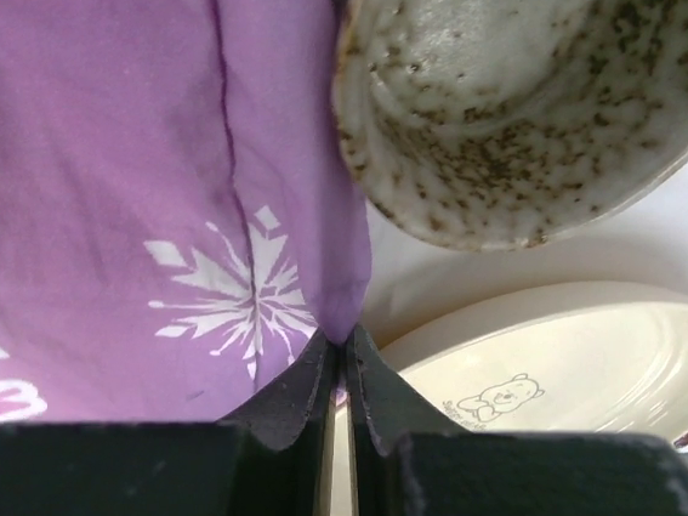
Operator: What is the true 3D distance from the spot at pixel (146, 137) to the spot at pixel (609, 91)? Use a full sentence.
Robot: A string stretched from the spot at pixel (146, 137) to the spot at pixel (609, 91) would measure 10.0 centimetres.
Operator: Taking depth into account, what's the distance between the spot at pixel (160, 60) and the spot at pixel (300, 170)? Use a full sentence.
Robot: As the crow flies, the spot at pixel (160, 60) to the spot at pixel (300, 170) is 3.5 centimetres.
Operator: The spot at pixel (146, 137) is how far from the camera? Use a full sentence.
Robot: By my estimate, the spot at pixel (146, 137) is 10.5 centimetres from the camera.
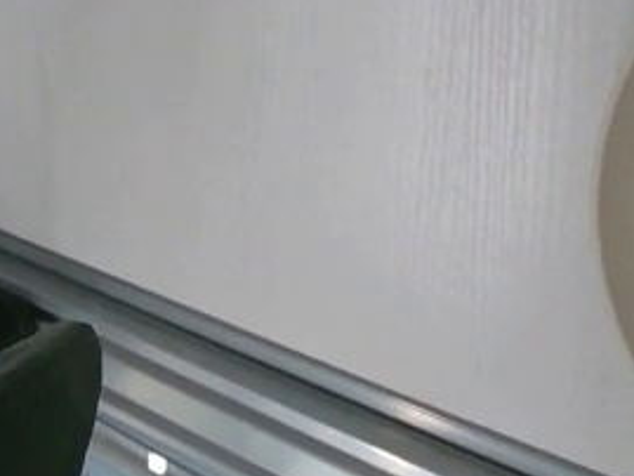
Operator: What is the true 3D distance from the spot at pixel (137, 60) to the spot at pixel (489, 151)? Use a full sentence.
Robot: A string stretched from the spot at pixel (137, 60) to the spot at pixel (489, 151) would measure 19.1 centimetres.
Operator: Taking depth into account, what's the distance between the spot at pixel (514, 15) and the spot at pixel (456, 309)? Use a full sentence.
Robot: As the crow flies, the spot at pixel (514, 15) to the spot at pixel (456, 309) is 11.3 centimetres.
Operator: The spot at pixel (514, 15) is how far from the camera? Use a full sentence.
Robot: By my estimate, the spot at pixel (514, 15) is 30.3 centimetres from the camera.
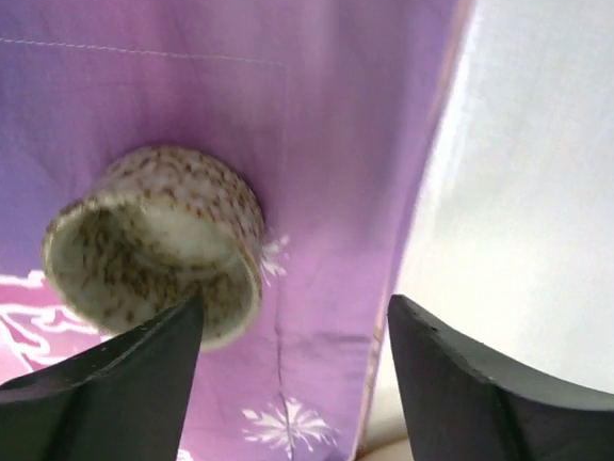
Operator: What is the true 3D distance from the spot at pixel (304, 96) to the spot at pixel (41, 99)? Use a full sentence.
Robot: A string stretched from the spot at pixel (304, 96) to the spot at pixel (41, 99) would measure 8.8 centimetres.
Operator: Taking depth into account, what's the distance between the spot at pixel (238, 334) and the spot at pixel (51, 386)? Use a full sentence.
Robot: As the crow flies, the spot at pixel (238, 334) to the spot at pixel (51, 386) is 8.7 centimetres.
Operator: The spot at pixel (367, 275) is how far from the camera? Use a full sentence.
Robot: By my estimate, the spot at pixel (367, 275) is 18.6 centimetres from the camera.
